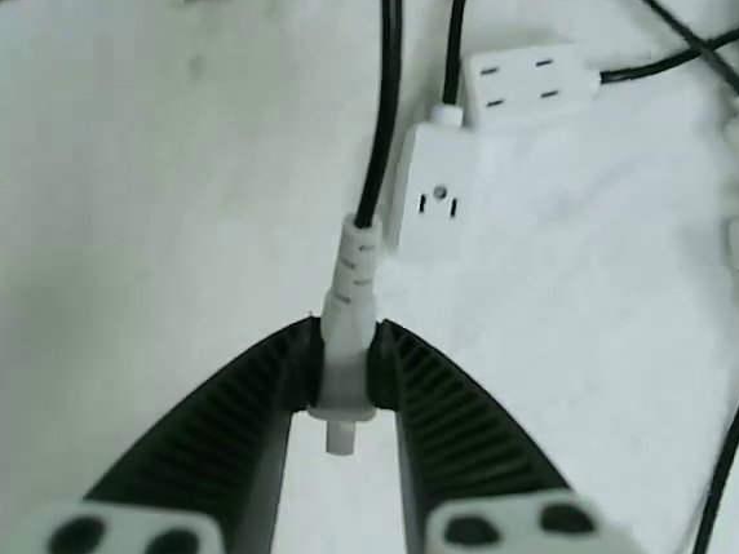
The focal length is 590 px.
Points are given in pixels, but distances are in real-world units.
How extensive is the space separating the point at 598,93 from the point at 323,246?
13.6 cm

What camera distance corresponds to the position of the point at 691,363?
26.0 centimetres

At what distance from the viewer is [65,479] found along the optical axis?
0.220 metres

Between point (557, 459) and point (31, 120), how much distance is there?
0.815ft

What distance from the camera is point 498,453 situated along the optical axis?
93mm

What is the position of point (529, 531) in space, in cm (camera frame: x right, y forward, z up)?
(2.0, 7.6, -3.2)

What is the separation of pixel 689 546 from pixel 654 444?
4.6 centimetres

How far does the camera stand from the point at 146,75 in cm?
22.5

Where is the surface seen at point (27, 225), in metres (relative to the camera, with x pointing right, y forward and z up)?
(-0.129, 0.218, 0.019)

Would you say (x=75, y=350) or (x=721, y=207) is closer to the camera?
(x=75, y=350)

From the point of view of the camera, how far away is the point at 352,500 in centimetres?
23.6

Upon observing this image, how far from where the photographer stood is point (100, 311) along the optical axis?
0.223 meters

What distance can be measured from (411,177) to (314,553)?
0.151 metres

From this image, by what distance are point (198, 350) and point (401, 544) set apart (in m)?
0.111

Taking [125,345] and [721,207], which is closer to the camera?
[125,345]

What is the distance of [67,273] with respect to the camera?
22.1 cm

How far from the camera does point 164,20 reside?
0.742 ft

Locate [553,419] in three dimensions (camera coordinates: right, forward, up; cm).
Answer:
(7.7, 25.0, -5.9)

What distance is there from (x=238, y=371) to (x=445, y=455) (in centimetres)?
4.3

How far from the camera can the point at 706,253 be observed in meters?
0.261
